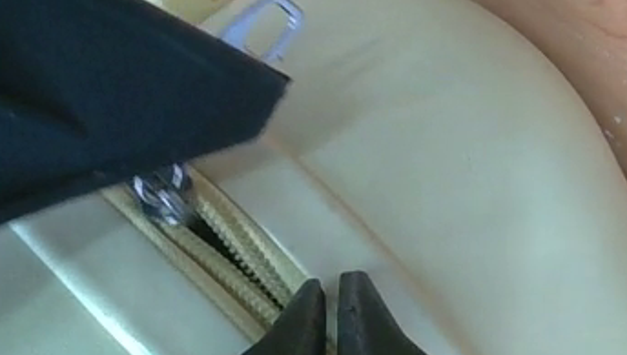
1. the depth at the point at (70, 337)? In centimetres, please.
About 14.4 cm from the camera.
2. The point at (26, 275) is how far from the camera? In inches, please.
It's 5.9 in away.
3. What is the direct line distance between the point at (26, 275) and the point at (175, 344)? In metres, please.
That's roughly 0.033 m.
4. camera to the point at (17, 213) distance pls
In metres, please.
It's about 0.124 m away.
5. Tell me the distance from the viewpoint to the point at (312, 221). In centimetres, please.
Depth: 15.9 cm.
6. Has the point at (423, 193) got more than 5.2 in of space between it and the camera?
yes
